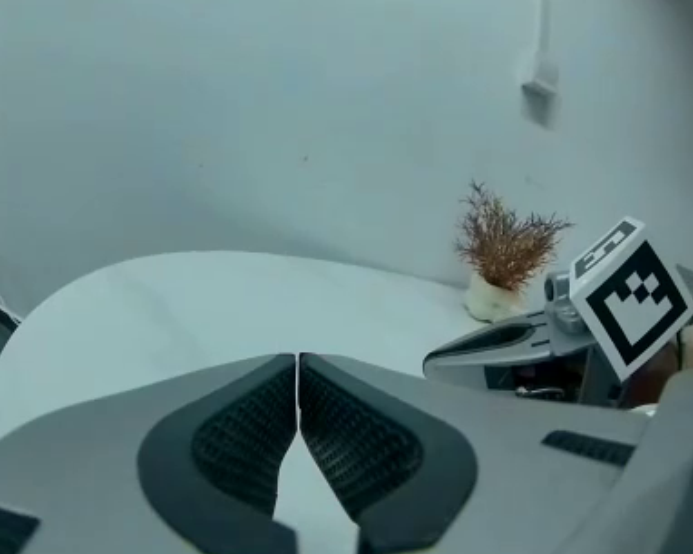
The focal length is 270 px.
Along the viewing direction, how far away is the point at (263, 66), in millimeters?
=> 481 millimeters
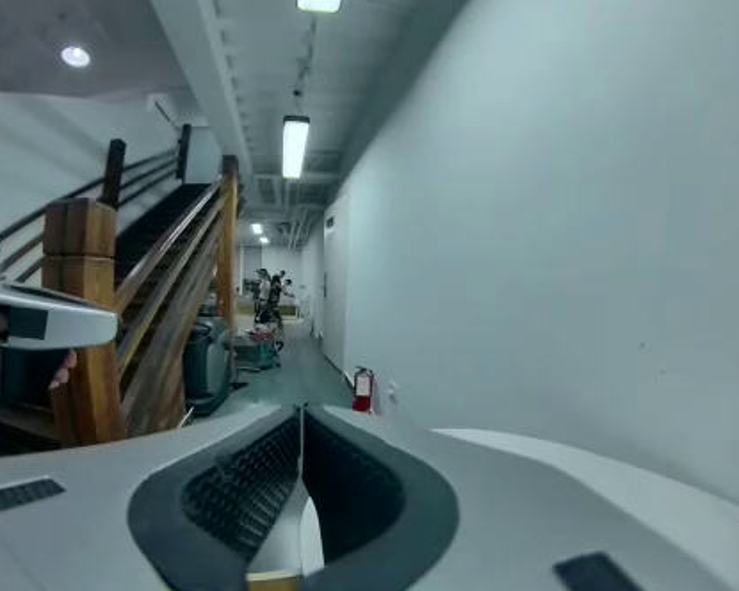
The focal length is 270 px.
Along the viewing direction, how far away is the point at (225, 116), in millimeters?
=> 1769 millimeters
